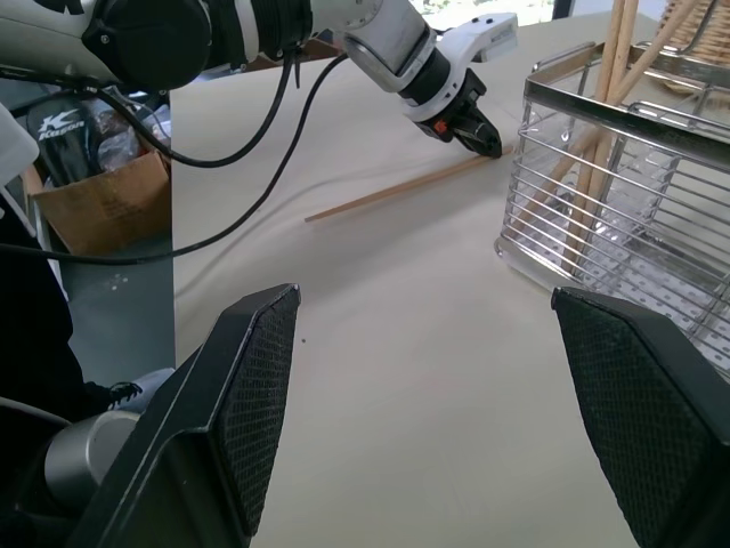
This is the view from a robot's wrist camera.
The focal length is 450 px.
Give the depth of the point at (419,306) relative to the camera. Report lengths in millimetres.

The depth is 321 millimetres.

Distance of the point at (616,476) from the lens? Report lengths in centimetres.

I'd say 7.4 centimetres.

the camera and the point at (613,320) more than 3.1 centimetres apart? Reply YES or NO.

YES

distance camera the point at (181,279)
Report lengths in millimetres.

I'd say 361 millimetres.

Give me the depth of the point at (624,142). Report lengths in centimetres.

Somewhere near 22.0 centimetres.

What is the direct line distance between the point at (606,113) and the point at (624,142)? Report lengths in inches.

My estimate is 0.7 inches.

